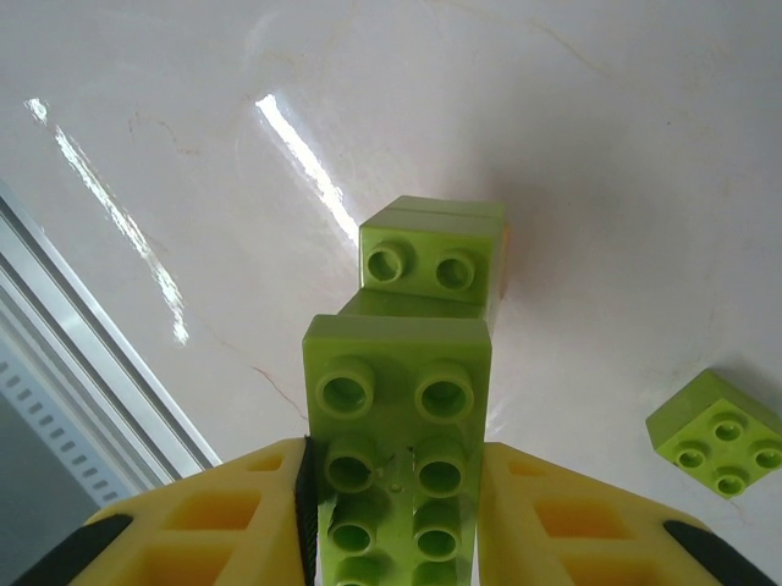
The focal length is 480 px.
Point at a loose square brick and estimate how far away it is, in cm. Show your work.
Location: (714, 434)
Opposite edges: (692, 475), (747, 395)
Span in pixels = √((747 − 692)² + (475 − 395)²) = 97 px
True span ≈ 3.4 cm
Depth = focal length × true span ÷ span in pixels = 480 × 3.4 ÷ 97 = 16.8 cm
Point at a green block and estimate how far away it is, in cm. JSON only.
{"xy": [434, 259], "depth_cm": 10.9}
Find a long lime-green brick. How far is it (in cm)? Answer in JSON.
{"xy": [397, 421], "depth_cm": 8.4}
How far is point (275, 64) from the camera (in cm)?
18.1
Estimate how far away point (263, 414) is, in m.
0.254
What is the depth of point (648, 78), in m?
0.148
